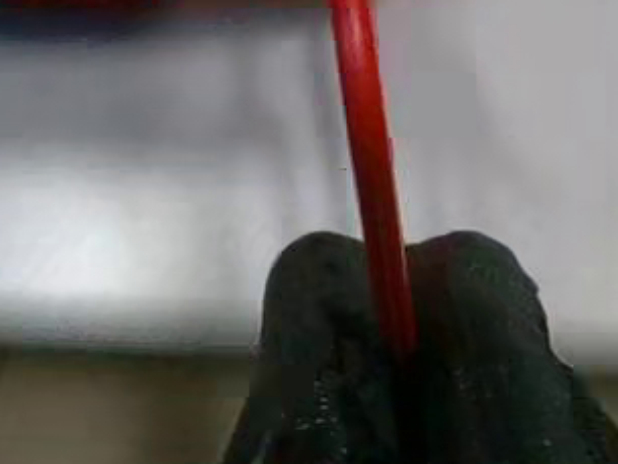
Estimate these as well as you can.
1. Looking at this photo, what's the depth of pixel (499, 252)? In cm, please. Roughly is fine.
The camera is 8 cm from pixel (499, 252).
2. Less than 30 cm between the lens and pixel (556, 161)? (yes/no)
Yes.
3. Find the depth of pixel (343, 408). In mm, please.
Somewhere near 65 mm.
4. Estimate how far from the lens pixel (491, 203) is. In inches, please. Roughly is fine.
Close to 8 in.
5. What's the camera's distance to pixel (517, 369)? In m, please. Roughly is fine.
Its depth is about 0.07 m.
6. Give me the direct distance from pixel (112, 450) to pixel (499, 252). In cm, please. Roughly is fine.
Approximately 87 cm.
